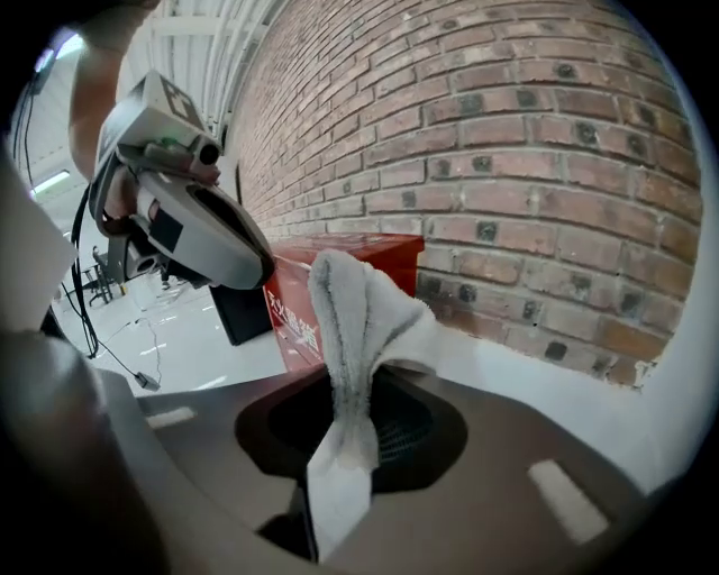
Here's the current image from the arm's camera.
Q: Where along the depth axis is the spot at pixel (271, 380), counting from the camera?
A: 70 mm
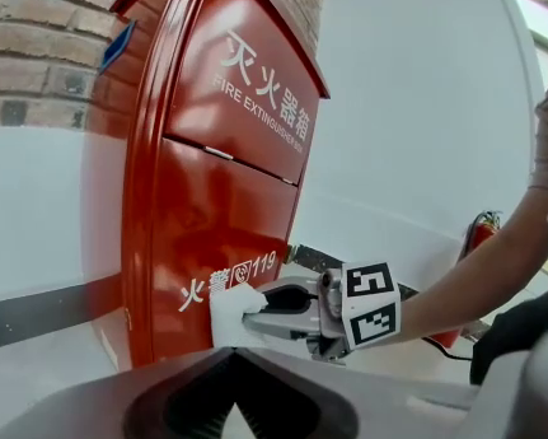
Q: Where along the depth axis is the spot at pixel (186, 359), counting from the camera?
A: 73 mm
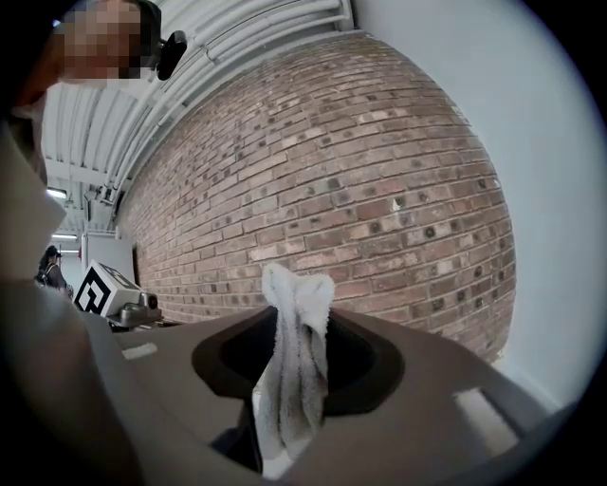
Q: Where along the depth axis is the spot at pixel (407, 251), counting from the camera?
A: 385 mm
